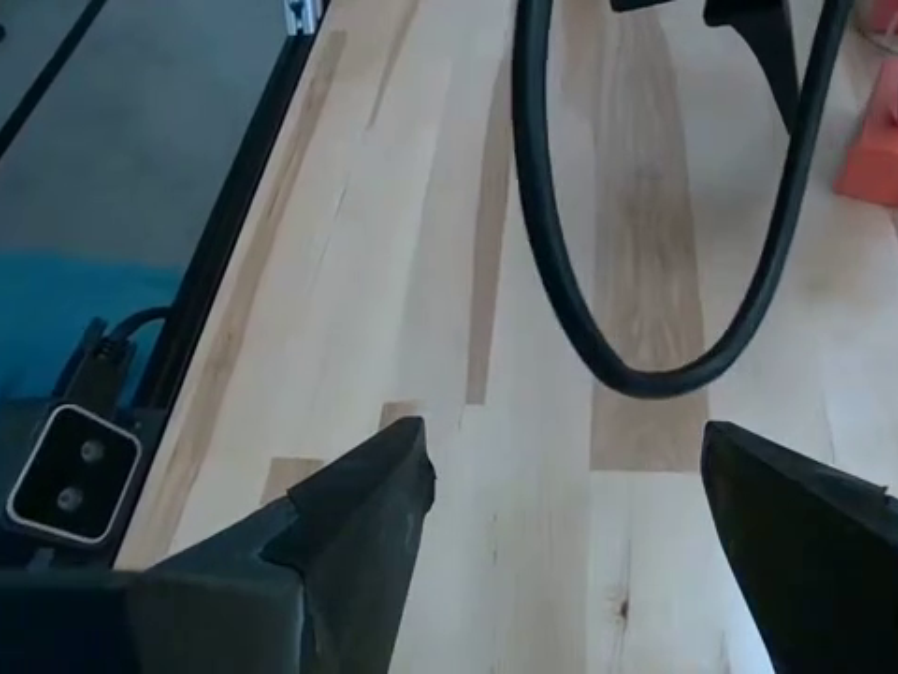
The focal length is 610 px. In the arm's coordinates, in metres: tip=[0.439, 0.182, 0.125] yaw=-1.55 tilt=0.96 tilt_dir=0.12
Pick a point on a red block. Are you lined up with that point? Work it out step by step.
Red block: pixel (891, 152)
Spot straight below the gripper: (599, 590)
Error right in the picture ≈ 0.138 m
Error up in the picture ≈ 0.164 m
Picture right, in the arm's axes = (cos(yaw), sin(yaw)) = (cos(-1.55), sin(-1.55)) = (0.021, -1.000)
Picture up, in the arm's axes = (-sin(yaw), cos(yaw)) = (1.000, 0.021)
Move = error right × picture right + error up × picture up = 0.138 × (0.021, -1.000) + 0.164 × (1.000, 0.021) = (0.167, -0.135) m
New position = tip + move = (0.439, 0.182) + (0.167, -0.135) = (0.606, 0.047) m
Distance to move = √(0.167² + (-0.135)²) = 0.215 m
Lined up (within 0.02 m)? 0.215 ≥ 0.02, so no
